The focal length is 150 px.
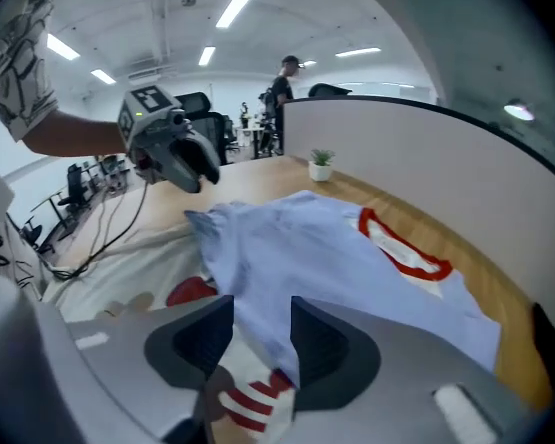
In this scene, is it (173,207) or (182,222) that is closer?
(182,222)

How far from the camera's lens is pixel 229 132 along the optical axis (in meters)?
3.878

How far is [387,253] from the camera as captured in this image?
19.4 cm

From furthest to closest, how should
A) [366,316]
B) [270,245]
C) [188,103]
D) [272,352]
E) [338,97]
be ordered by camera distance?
[188,103] → [338,97] → [270,245] → [272,352] → [366,316]

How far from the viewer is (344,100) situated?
0.371 metres

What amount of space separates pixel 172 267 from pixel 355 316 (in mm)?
202

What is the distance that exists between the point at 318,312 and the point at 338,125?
530mm

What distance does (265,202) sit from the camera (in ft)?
1.019

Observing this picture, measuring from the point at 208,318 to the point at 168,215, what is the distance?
0.941 ft

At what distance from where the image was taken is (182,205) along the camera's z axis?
30.1 cm

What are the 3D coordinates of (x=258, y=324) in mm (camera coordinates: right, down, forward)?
(-16, 93, 120)

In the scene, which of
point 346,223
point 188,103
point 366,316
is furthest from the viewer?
point 188,103

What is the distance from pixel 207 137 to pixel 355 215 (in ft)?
3.197

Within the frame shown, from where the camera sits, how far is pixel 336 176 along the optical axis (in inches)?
17.84

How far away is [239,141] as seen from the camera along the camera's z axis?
181.22 inches

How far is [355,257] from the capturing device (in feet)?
0.615

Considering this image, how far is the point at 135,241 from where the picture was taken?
0.618 feet

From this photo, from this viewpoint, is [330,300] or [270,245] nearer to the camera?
[330,300]

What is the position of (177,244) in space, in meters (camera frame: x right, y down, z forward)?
(-0.149, 0.034, 0.197)

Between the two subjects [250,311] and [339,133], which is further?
[339,133]

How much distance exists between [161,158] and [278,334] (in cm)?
24.8

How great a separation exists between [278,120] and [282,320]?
2.125 metres

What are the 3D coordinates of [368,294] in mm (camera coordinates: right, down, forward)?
(100, 78, 144)
